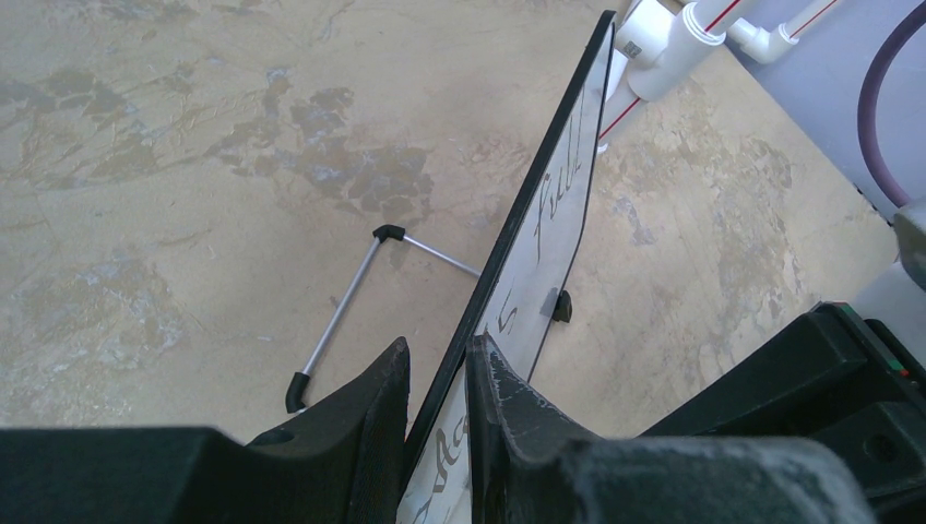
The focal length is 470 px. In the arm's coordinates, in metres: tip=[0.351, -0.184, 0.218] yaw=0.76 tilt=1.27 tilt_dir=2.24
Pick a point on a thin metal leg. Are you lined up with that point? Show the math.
Thin metal leg: pixel (454, 262)
Where the gripper would land if lowered vertically: (369, 413)
Gap right in the picture ≈ 0.058 m
Gap up in the picture ≈ 0.120 m
Picture right, in the arm's axes = (cos(yaw), sin(yaw)) = (cos(0.76), sin(0.76)) = (0.725, 0.689)
Picture up, in the arm's axes = (-sin(yaw), cos(yaw)) = (-0.689, 0.725)
Move = gap right × picture right + gap up × picture up = 0.058 × (0.725, 0.689) + 0.120 × (-0.689, 0.725) = (-0.041, 0.127) m
New position = tip + move = (0.351, -0.184) + (-0.041, 0.127) = (0.310, -0.057) m
Length of the move = √((-0.041)² + 0.127²) = 0.133 m
Lined up (within 0.02 m)? 0.133 ≥ 0.02, so no
